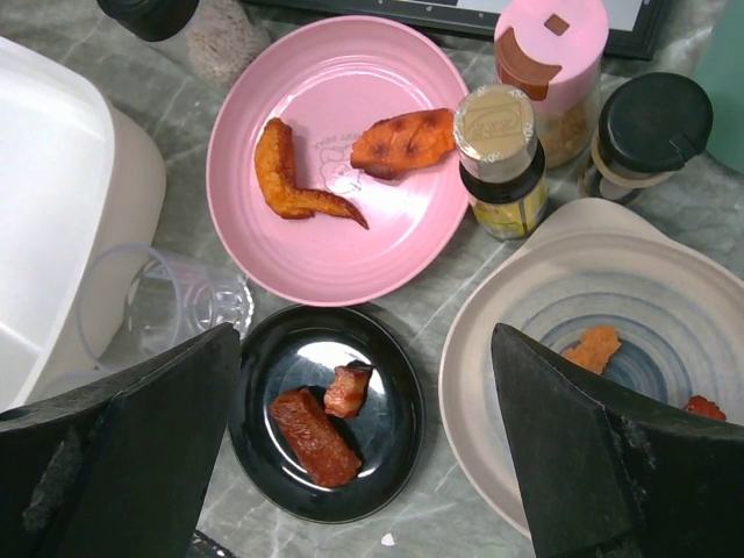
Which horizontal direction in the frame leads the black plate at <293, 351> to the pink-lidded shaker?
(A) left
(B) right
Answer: (B) right
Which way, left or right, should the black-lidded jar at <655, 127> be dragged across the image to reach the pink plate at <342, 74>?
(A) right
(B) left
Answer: (B) left
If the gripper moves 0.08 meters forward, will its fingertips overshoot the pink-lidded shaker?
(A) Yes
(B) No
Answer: (B) No
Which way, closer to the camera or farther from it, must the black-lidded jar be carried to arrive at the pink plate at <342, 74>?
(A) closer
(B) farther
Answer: (B) farther
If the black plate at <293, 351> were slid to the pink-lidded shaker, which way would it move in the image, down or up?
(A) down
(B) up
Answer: (B) up
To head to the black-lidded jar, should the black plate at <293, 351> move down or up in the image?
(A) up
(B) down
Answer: (A) up
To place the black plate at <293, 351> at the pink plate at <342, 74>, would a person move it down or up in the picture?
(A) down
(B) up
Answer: (B) up
